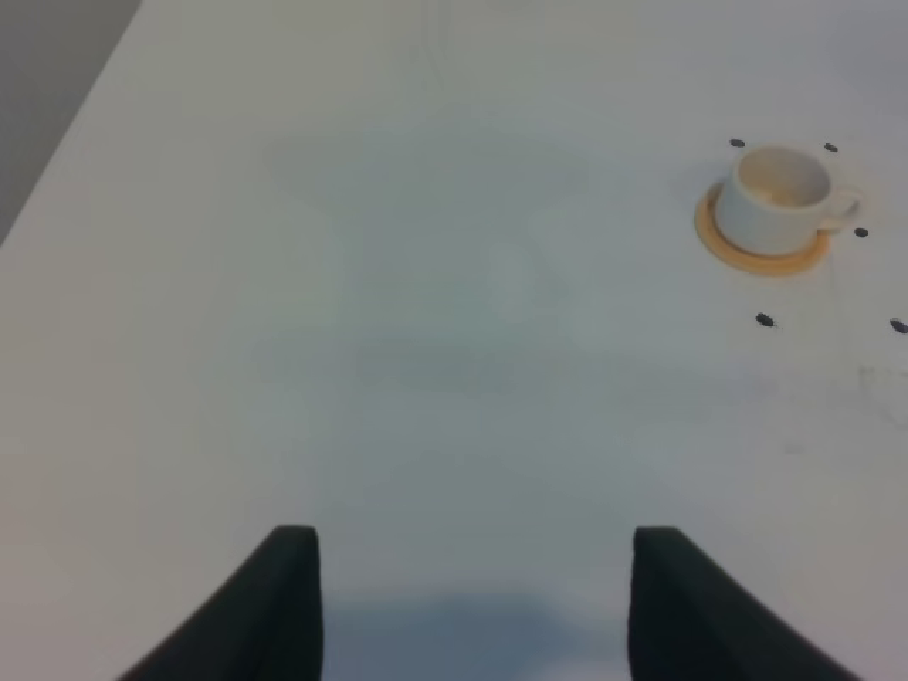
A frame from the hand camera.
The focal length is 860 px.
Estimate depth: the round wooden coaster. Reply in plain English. The distance from the camera to the round wooden coaster is 461 millimeters.
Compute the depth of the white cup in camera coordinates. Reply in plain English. Measured from the camera, the white cup is 454 millimeters away.
